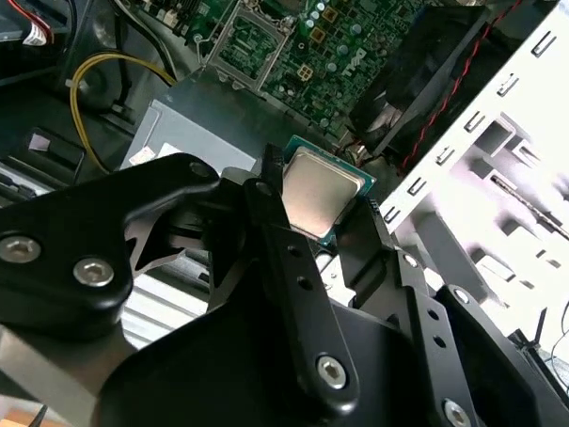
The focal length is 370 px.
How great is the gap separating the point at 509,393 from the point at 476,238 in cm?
37.3

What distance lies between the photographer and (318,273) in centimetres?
8.6

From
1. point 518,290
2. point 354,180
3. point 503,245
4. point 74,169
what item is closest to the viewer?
point 354,180

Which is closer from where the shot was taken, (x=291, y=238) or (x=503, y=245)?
(x=291, y=238)

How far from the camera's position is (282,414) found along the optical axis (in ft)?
0.195

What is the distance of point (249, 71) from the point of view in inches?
12.98

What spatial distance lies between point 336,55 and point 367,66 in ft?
0.097

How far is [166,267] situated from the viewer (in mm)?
244

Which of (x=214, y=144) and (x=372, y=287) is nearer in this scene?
(x=372, y=287)

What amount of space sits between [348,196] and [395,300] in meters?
0.058

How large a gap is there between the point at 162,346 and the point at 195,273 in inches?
7.48

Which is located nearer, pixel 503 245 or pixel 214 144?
pixel 214 144

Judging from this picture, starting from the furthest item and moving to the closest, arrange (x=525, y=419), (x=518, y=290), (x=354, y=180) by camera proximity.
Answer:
(x=518, y=290), (x=354, y=180), (x=525, y=419)

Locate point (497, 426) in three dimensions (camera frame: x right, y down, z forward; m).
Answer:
(0.051, 0.051, 0.087)

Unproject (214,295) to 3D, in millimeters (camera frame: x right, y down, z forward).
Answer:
(-20, 23, 105)

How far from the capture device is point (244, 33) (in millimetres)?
315

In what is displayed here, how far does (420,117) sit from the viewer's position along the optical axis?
0.673 feet

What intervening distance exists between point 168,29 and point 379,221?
27.8cm

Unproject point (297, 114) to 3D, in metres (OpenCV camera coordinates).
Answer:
(0.013, -0.095, 0.356)

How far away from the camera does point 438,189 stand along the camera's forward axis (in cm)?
39.5

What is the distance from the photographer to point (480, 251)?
0.431 meters

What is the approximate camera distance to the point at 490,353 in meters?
0.098

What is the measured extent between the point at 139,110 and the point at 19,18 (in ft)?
0.373
